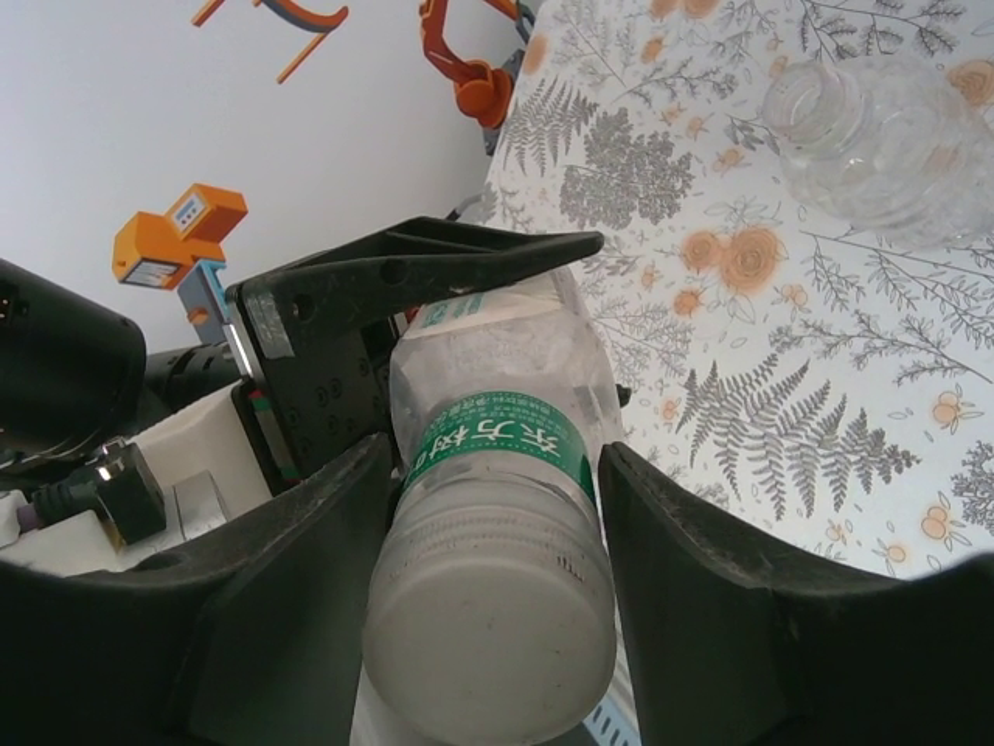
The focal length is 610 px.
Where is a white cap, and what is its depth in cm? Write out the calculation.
Location: (488, 641)
Edge pixels: (368, 615), (612, 615)
Size in pixels = 612 - 368 = 244 px
Real size ≈ 3.6 cm
Distance = focal length · real size / size in pixels = 610 · 3.6 / 244 = 9.0 cm
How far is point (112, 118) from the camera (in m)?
0.559
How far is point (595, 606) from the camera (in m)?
0.087
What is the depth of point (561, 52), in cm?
60.5
